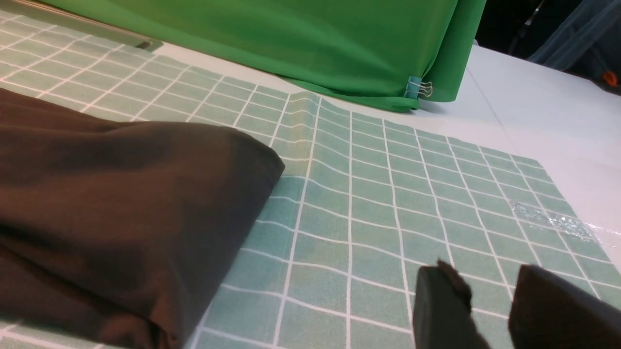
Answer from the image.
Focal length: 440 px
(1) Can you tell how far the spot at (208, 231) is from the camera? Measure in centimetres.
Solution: Around 29.8 cm.
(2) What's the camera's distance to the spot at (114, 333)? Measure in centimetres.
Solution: Around 25.1 cm.
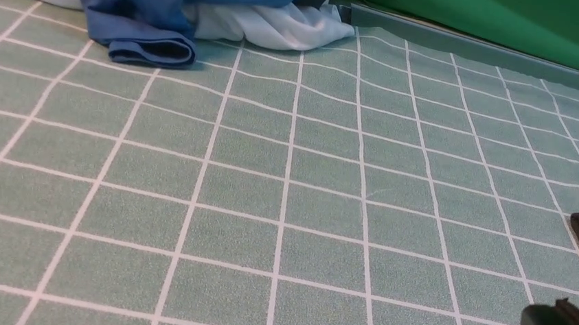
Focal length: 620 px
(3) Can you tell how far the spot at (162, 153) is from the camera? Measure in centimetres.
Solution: Around 38.6 cm.
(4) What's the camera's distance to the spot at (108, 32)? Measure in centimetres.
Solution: Around 46.7 cm.
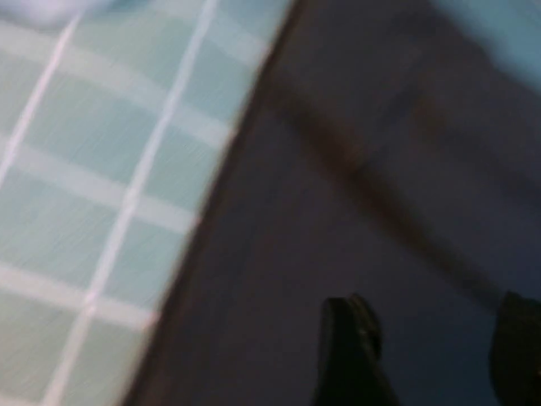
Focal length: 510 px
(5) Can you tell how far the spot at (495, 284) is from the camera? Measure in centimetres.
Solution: Around 26.9 cm.
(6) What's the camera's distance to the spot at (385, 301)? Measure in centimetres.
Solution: Around 23.9 cm.
